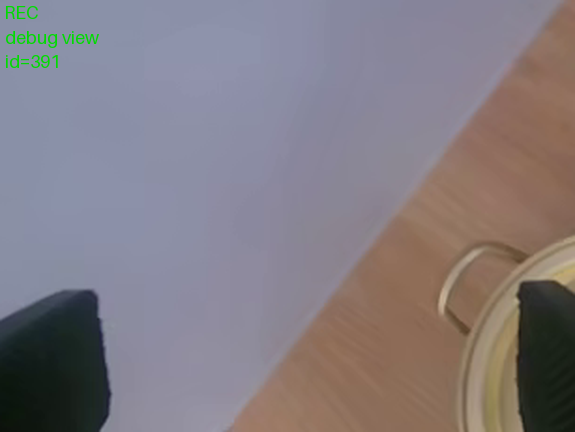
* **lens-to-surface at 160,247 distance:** 14.8 in
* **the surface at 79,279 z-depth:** 14.1 in
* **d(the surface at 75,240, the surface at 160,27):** 4.1 in
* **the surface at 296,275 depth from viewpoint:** 18.6 in
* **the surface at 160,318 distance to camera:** 16.3 in
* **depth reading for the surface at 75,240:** 13.4 in
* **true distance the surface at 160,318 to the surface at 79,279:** 2.7 in
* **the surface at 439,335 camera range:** 18.3 in
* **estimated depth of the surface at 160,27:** 11.7 in
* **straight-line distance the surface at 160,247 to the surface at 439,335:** 7.5 in
